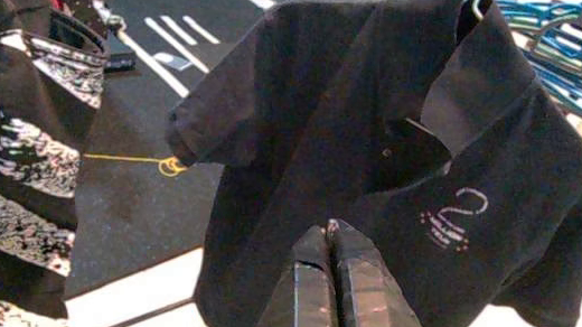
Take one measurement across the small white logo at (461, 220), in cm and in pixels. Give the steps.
Real span: about 7.7 cm
Opposite edges: (431, 239), (488, 204)
Span in pixels = sqrt((488 - 431)^2 + (239 - 204)^2) = 67 px
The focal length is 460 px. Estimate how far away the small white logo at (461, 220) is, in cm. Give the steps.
Distance = focal length * real span / span in pixels = 460 * 7.7 / 67 = 52.9 cm
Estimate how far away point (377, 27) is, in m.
0.445
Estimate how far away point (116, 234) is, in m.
1.048
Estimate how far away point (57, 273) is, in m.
0.367
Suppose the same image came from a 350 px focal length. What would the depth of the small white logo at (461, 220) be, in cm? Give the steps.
Distance = focal length * real span / span in pixels = 350 * 7.7 / 67 = 40.2 cm
